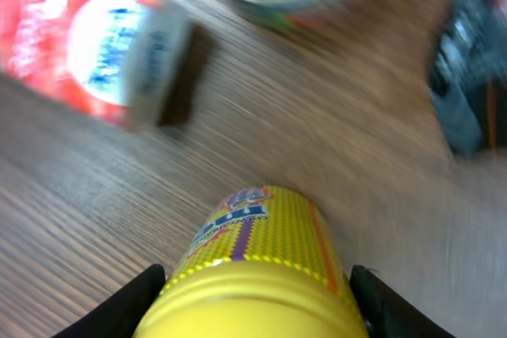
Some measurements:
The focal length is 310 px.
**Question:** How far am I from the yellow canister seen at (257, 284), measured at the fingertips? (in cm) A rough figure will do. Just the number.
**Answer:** 4

